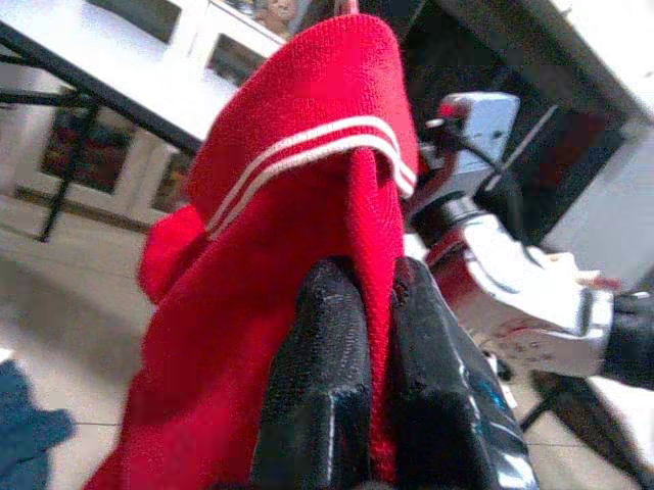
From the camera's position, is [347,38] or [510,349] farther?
[510,349]

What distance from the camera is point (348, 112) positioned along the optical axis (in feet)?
0.274

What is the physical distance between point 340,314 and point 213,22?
1.395m

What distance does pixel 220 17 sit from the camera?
123.5cm

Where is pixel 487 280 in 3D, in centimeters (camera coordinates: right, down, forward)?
(10.3, 2.3, 27.0)

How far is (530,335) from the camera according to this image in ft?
0.907

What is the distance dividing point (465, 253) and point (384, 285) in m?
0.220

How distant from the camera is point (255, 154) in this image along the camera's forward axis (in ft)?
0.308

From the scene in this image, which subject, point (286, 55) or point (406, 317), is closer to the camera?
point (406, 317)

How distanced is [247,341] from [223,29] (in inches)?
53.58

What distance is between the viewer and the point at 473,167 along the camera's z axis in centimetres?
27.7

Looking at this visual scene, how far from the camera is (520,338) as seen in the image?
0.923 feet

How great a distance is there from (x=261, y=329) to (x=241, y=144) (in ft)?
0.164

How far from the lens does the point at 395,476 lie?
0.198ft

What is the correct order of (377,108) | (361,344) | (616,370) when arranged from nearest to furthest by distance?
(361,344) < (377,108) < (616,370)

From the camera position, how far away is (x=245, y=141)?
0.319ft

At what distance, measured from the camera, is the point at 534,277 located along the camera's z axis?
281 mm

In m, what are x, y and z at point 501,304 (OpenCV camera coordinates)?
(0.111, 0.039, 0.269)

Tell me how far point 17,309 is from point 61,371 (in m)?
0.188

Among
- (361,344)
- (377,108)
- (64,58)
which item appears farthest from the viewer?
(64,58)

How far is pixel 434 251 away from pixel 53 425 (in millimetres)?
845

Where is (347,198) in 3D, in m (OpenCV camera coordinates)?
(0.003, -0.009, 0.079)

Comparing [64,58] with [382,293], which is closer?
[382,293]
